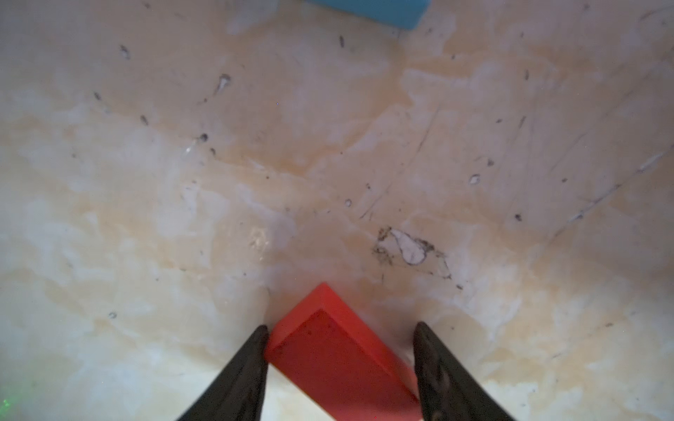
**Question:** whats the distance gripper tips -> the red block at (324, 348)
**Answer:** 1.5 cm

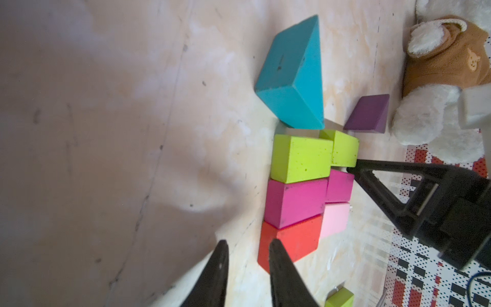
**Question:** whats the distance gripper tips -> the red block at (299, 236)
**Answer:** 5.1 cm

